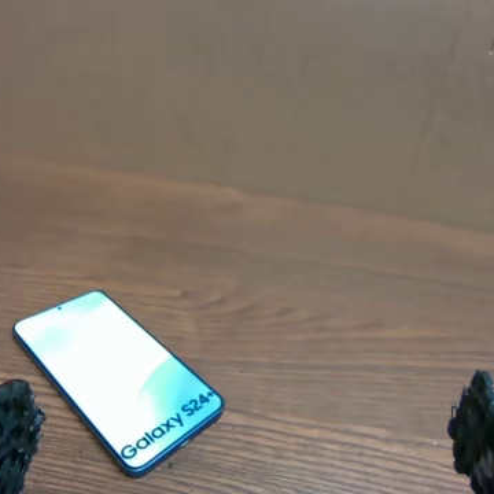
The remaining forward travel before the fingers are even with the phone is 144 millimeters.
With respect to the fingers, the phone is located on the left.
